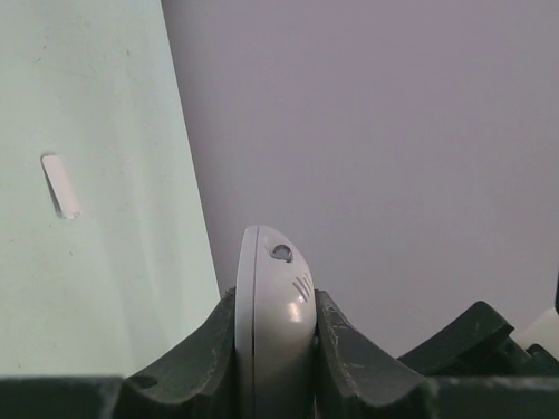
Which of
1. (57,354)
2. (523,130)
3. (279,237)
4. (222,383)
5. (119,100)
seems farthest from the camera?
(523,130)

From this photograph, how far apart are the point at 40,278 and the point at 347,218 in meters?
0.556

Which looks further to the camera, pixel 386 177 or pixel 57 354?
pixel 386 177

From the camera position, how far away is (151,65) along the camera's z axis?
0.682 m

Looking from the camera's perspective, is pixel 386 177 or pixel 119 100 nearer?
pixel 119 100

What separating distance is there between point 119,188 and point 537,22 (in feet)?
2.338

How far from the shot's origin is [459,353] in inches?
8.16

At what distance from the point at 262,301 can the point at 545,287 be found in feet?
2.687

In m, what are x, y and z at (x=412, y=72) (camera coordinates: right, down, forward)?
(0.233, -0.240, 0.775)

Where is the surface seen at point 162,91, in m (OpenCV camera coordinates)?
(-0.187, -0.188, 0.708)

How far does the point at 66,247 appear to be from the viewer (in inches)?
15.87

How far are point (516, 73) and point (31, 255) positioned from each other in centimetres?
76.4

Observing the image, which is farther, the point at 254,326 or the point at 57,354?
the point at 57,354

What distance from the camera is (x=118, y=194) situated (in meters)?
0.513

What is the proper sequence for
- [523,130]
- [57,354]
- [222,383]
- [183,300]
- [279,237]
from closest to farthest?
[222,383] < [279,237] < [57,354] < [183,300] < [523,130]

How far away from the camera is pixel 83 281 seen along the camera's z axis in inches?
16.40

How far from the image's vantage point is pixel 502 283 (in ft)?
2.514

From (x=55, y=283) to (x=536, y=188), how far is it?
745mm

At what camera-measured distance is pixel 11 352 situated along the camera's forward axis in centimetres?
31.9

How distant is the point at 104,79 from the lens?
1.753ft

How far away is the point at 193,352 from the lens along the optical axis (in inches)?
3.56

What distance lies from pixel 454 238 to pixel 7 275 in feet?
2.258

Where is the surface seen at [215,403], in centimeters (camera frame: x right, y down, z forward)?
(-1.1, 3.4, 7.4)
